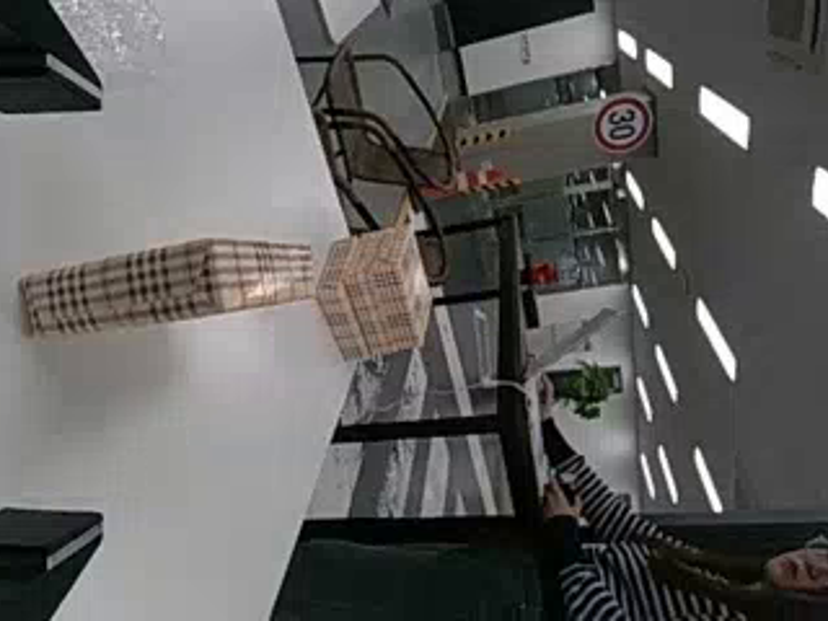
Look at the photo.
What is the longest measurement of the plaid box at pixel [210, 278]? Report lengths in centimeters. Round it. roughly 14 cm
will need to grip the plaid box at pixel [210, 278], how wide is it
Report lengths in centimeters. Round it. roughly 3 cm
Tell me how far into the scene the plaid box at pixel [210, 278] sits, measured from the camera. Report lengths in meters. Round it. roughly 0.22 m
